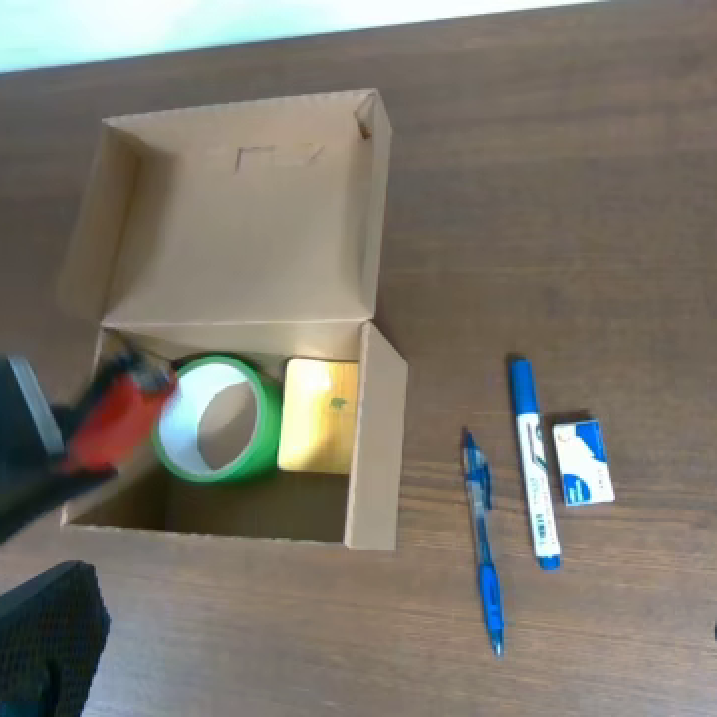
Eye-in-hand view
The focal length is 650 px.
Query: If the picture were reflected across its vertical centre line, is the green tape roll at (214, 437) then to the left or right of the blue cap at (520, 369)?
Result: right
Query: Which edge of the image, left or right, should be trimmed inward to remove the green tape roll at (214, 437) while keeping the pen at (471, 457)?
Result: left
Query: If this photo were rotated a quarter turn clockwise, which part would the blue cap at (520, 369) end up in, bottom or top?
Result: bottom
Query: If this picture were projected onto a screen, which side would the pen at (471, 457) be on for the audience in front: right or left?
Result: right
